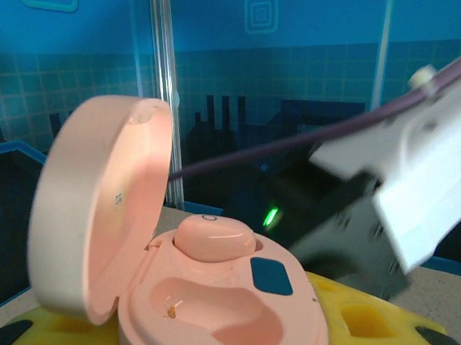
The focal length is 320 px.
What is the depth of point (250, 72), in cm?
71.5
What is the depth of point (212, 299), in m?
0.062
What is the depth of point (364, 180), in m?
0.122
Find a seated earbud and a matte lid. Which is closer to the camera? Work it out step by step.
Seated earbud: pixel (211, 239), depth ≈ 7.6 cm
Matte lid: pixel (95, 166), depth ≈ 4.6 cm
Depths: 4.6 < 7.6
Answer: matte lid
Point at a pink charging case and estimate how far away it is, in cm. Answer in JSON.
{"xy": [199, 304], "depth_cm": 6.2}
